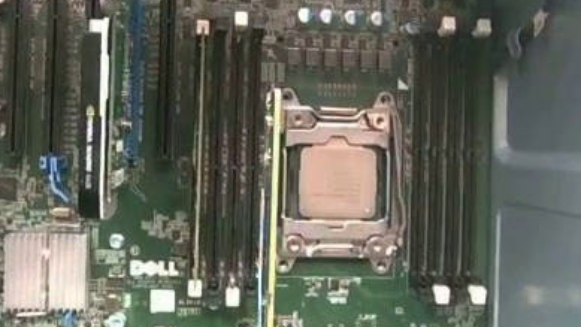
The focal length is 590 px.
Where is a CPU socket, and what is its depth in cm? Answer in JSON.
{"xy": [342, 211], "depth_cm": 32.8}
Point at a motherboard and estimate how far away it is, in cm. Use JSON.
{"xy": [214, 123], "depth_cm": 32.9}
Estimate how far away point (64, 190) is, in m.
0.33
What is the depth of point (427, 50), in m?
0.34
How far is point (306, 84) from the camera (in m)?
0.34
